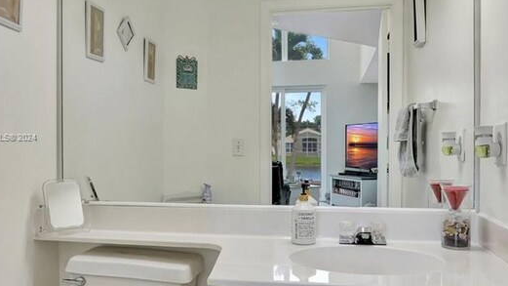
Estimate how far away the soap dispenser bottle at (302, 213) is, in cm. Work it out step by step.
Opposite edges: (304, 181), (304, 245)
Physical size ~ 21.9 cm
Size in the image = 245 - 181 = 64 px
Focal length ~ 460 px
Distance from the camera = focal length * physical size / size in the image = 460 * 21.9 / 64 = 157.4 cm
